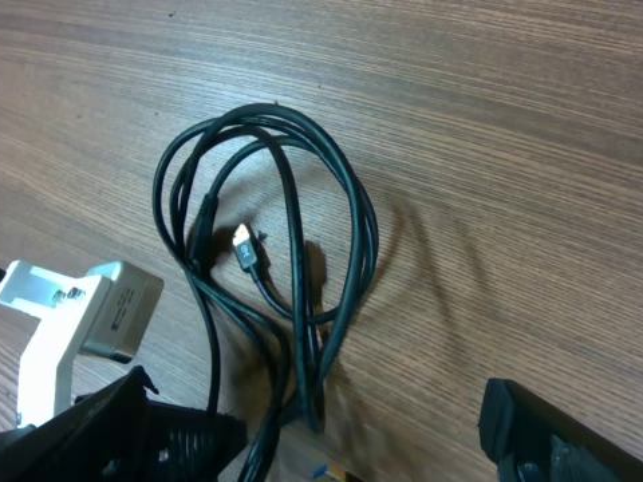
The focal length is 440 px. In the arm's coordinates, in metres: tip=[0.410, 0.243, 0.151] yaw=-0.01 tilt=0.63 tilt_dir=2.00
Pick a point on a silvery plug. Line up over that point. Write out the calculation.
Silvery plug: at (245, 252)
Where the gripper would land: (404, 337)
Offset right in the image: about -0.100 m
Offset up in the image: about 0.051 m
Image right, in the arm's axes = (cos(yaw), sin(yaw)) = (cos(-0.01), sin(-0.01)) = (1.000, -0.010)
Image up, in the arm's axes = (-sin(yaw), cos(yaw)) = (0.010, 1.000)
Move = offset right * image right + offset up * image up = -0.100 * (1.000, -0.010) + 0.051 * (0.010, 1.000) = (-0.099, 0.052) m
New position = tip + move = (0.410, 0.243) + (-0.099, 0.052) = (0.311, 0.295) m
Distance to move = sqrt((-0.099)^2 + 0.052^2) = 0.112 m
Already lined up (within 0.02 m)? 0.112 >= 0.02, so no
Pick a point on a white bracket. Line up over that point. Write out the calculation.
White bracket: at (68, 322)
Where the gripper would land: (404, 337)
Offset right in the image: about -0.126 m
Offset up in the image: about 0.012 m
Image right, in the arm's axes = (cos(yaw), sin(yaw)) = (cos(-0.01), sin(-0.01)) = (1.000, -0.010)
Image up, in the arm's axes = (-sin(yaw), cos(yaw)) = (0.010, 1.000)
Move = offset right * image right + offset up * image up = -0.126 * (1.000, -0.010) + 0.012 * (0.010, 1.000) = (-0.126, 0.013) m
New position = tip + move = (0.410, 0.243) + (-0.126, 0.013) = (0.284, 0.256) m
Distance to move = sqrt((-0.126)^2 + 0.013^2) = 0.127 m
Already lined up (within 0.02 m)? 0.127 >= 0.02, so no
